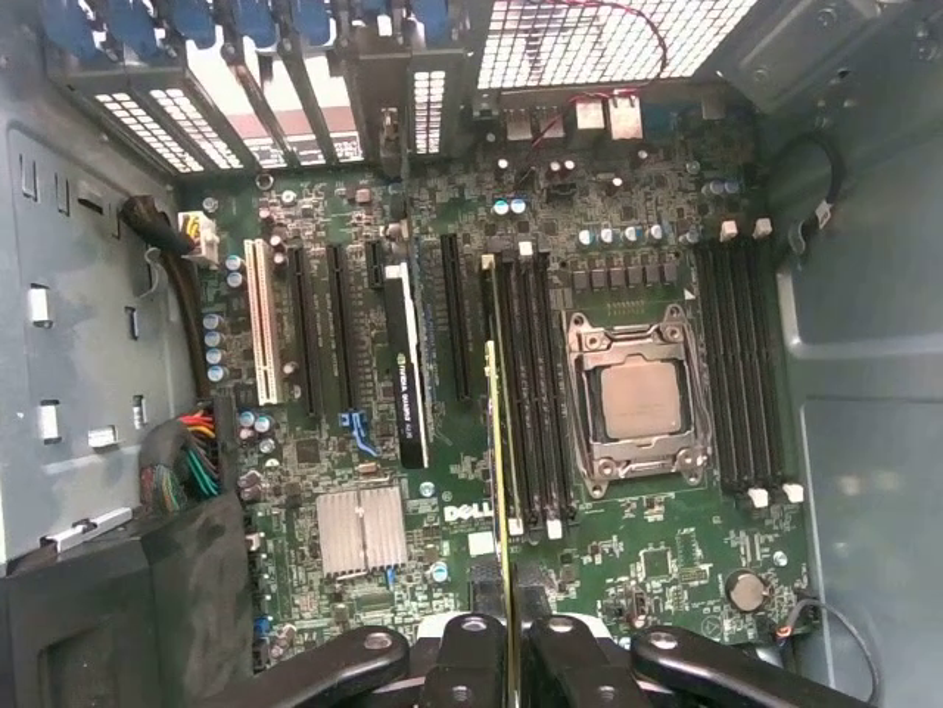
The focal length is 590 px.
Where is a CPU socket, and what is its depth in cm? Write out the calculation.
Position in the image: (640, 419)
Endpoints: (628, 326), (647, 475)
Size in pixels = sqrt((647 - 628)**2 + (475 - 326)**2) = 150 px
Actual size ~ 8.3 cm
Depth = focal length * actual size / size in pixels = 590 * 8.3 / 150 = 32.6 cm
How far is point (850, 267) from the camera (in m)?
0.285
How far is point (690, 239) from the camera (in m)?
0.325
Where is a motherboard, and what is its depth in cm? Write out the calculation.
Position in the image: (578, 372)
Endpoints: (240, 434), (775, 366)
Size in pixels = sqrt((775 - 240)**2 + (434 - 366)**2) = 539 px
Actual size ~ 29.7 cm
Depth = focal length * actual size / size in pixels = 590 * 29.7 / 539 = 32.5 cm
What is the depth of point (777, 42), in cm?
25.2
